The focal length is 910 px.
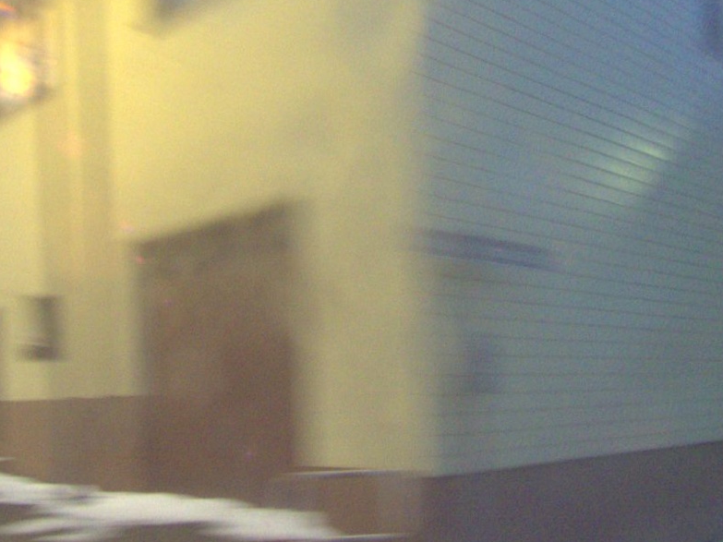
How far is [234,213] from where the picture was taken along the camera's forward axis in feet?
26.0

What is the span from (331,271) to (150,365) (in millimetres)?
2752

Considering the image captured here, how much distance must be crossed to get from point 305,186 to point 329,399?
1606mm

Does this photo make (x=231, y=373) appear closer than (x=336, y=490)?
No

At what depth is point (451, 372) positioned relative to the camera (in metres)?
6.69

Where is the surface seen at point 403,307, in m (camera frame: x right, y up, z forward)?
(0.28, -0.25, 6.49)

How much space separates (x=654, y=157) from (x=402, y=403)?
4668mm

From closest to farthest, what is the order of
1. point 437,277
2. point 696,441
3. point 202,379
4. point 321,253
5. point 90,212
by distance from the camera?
point 437,277
point 321,253
point 202,379
point 90,212
point 696,441

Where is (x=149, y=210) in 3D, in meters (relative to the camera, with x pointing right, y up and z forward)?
(-2.01, 0.56, 8.53)

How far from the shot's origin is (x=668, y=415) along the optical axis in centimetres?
947

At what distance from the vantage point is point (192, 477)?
8.23 metres

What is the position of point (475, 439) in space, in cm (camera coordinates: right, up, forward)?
(81, -117, 666)

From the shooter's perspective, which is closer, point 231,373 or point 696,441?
point 231,373

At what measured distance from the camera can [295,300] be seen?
7332mm

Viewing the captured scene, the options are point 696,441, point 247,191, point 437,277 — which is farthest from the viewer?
point 696,441

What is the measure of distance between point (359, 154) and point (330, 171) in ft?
0.98

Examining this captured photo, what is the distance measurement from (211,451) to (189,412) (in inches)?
18.5

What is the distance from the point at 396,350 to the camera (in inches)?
256

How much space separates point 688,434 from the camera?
32.1 feet

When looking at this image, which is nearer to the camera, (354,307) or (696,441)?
(354,307)

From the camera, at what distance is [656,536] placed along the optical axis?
30.3 feet

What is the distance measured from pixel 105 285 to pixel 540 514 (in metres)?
4.62

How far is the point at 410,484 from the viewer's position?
631 centimetres
